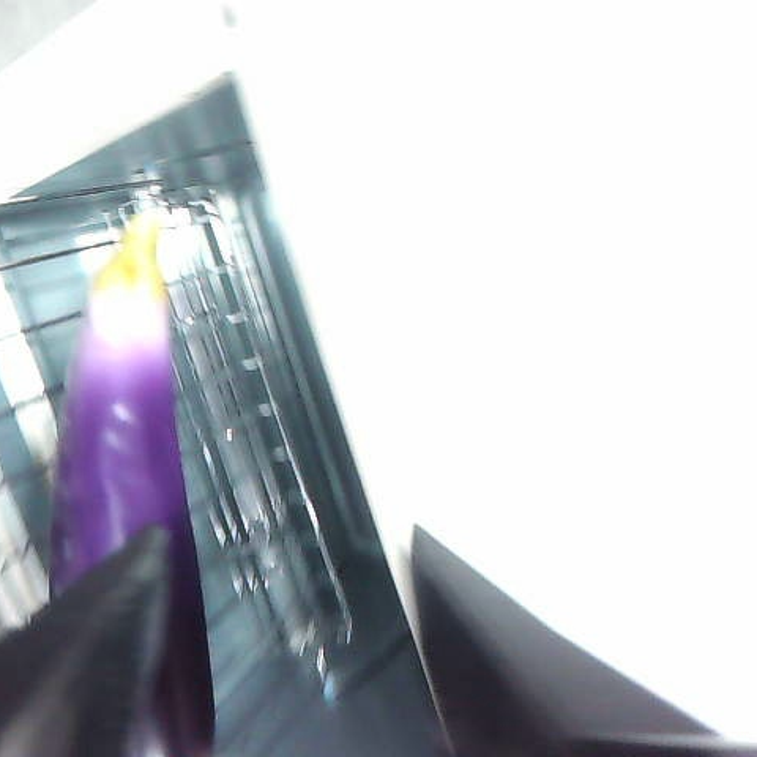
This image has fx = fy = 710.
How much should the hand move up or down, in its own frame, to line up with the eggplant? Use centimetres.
0.9 cm up

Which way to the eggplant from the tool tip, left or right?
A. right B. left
B

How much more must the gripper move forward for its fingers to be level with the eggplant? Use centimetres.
0.5 cm

